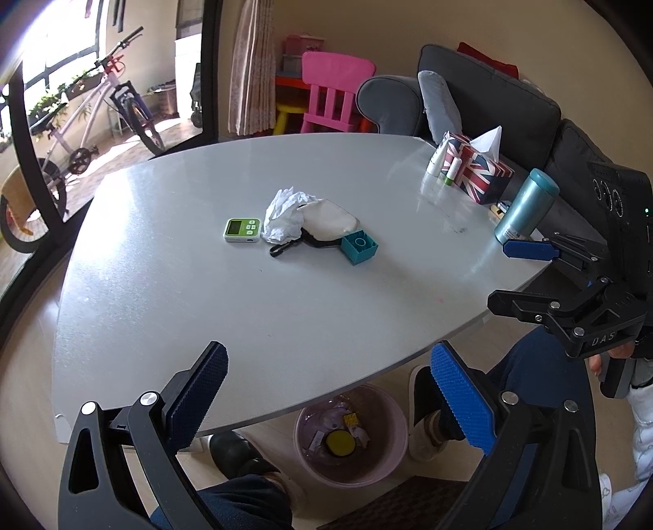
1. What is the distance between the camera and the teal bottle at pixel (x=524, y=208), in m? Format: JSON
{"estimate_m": 0.325}
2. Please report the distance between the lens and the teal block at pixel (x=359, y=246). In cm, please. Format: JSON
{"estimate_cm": 29.3}
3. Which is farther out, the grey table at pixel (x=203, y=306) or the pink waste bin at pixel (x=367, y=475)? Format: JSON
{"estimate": "pink waste bin"}
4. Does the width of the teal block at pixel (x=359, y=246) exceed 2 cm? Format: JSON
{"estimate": true}
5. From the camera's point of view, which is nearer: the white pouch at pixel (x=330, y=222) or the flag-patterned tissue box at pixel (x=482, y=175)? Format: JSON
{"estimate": "white pouch"}
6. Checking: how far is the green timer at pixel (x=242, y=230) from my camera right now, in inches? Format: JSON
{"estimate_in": 11.7}
